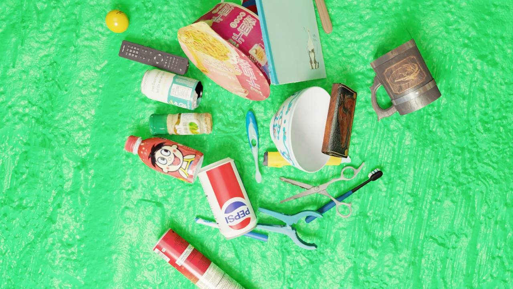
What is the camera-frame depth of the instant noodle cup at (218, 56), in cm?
61.0
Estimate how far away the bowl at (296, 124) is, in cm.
63.9
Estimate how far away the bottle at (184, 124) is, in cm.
67.3
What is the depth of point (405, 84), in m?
0.61
